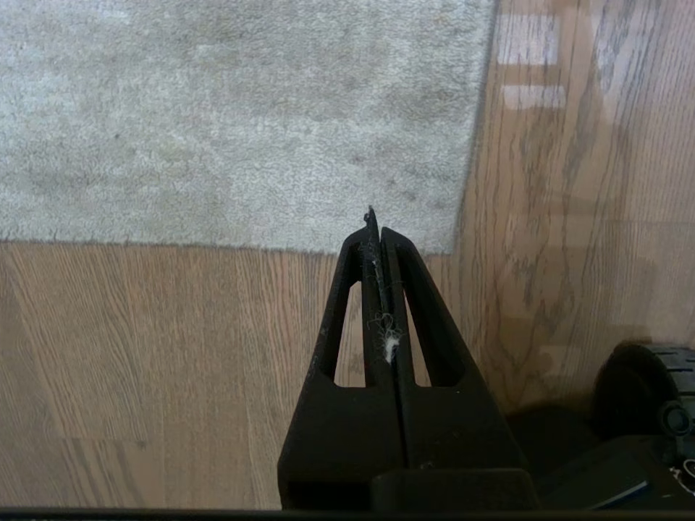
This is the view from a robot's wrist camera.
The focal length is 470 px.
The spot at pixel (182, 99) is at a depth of 42.8 cm.
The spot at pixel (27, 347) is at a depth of 55.5 cm.
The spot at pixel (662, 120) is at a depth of 44.8 cm.
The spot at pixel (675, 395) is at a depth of 43.9 cm.
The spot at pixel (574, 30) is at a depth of 41.8 cm.
